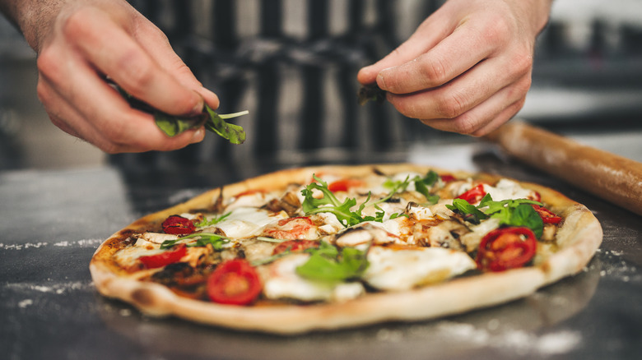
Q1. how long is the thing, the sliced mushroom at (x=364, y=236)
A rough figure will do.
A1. 4 cm

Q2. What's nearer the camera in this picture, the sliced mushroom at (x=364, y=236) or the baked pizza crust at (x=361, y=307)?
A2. the baked pizza crust

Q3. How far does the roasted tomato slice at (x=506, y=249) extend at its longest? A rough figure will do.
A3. 4 cm

